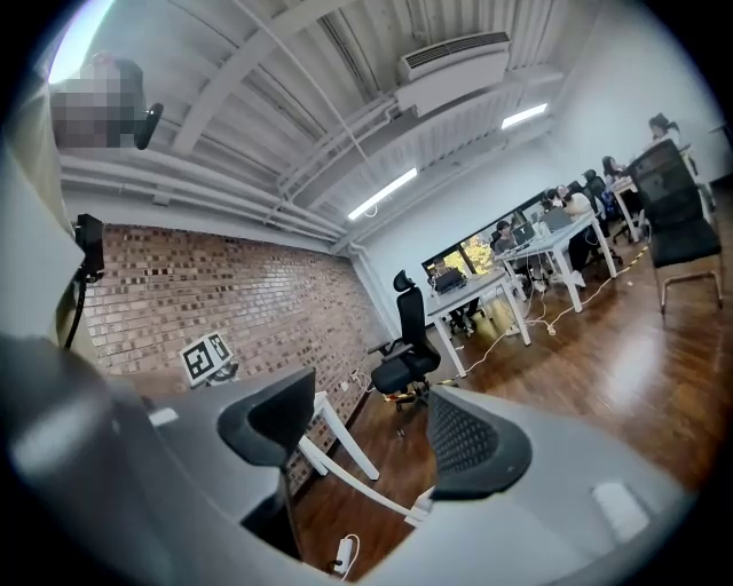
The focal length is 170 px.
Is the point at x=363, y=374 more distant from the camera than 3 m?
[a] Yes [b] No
[b]
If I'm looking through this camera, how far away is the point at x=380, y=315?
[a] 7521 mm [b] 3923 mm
[b]
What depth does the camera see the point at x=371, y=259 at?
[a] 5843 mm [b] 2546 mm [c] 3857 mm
[c]
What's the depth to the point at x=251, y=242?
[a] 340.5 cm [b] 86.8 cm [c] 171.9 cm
[c]
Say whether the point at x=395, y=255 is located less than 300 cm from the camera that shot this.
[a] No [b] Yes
[a]
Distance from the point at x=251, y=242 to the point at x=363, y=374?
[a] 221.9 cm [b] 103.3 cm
[a]
